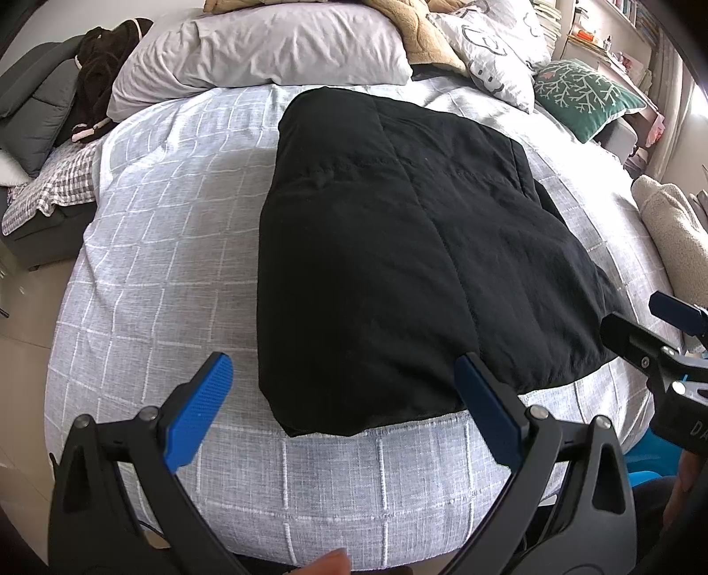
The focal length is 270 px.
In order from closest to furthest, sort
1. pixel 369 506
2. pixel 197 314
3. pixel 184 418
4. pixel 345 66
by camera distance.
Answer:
pixel 184 418
pixel 369 506
pixel 197 314
pixel 345 66

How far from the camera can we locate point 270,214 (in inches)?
7.15

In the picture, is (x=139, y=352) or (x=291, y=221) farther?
(x=139, y=352)

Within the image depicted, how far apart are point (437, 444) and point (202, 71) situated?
0.774 meters

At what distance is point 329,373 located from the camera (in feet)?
0.410

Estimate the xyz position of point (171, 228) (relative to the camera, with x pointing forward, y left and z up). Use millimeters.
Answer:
(298, 227, 73)

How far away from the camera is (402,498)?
153 mm

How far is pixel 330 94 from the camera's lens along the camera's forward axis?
24.0 centimetres

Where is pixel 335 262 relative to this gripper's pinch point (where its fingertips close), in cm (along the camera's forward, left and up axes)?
(1.2, 0.5, 4.6)

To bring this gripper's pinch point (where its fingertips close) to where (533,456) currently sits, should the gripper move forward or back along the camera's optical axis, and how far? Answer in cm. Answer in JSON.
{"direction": "back", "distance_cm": 8.4}

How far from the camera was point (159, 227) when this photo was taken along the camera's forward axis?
0.299 meters

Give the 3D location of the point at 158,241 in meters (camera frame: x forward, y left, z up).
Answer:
(0.287, 0.239, 0.054)

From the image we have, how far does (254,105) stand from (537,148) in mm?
579

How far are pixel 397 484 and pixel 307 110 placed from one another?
33.7cm

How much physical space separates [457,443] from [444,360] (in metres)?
0.116

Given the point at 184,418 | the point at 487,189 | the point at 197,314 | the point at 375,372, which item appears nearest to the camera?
the point at 184,418

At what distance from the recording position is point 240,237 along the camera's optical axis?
11.56 inches

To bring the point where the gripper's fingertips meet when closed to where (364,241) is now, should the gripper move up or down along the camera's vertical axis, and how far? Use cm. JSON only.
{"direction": "up", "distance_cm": 5.8}

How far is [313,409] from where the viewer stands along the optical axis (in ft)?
0.416

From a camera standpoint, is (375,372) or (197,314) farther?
(197,314)

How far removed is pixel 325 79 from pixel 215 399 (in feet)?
2.003

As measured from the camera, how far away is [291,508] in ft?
0.490

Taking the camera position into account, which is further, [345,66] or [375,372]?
[345,66]

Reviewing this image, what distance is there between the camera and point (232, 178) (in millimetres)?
348

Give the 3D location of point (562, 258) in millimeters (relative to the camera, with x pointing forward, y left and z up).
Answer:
(139, -146, 17)

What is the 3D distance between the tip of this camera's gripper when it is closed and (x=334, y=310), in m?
0.023
